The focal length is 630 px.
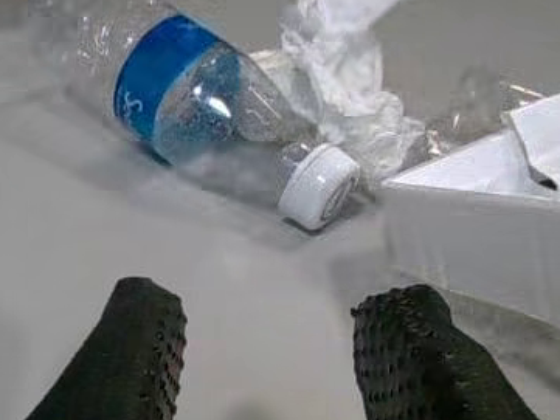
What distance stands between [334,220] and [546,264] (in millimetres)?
95

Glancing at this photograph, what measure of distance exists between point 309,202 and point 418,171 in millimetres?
37

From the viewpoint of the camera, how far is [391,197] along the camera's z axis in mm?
200

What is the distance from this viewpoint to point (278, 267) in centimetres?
20.8

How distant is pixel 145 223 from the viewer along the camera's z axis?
219 millimetres

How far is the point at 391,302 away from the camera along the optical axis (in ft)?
0.293

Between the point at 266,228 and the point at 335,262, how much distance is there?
0.097 feet

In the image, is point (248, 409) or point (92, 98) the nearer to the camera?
point (248, 409)

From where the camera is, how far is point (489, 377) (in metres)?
0.074

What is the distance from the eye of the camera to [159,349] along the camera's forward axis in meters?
0.078

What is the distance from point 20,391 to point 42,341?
0.058 ft

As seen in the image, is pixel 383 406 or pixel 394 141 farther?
pixel 394 141

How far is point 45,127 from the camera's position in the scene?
266mm

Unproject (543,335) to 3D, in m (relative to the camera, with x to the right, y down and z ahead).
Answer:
(0.072, 0.035, 0.175)

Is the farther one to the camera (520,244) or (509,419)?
(520,244)

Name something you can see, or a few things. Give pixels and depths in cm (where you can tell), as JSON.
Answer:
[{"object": "clear plastic bottle", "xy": [182, 87]}, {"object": "crumpled tissue", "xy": [342, 33], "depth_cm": 23.2}]

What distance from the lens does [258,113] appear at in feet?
0.748

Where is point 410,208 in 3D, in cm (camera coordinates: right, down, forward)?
(3.9, 0.0, 19.3)
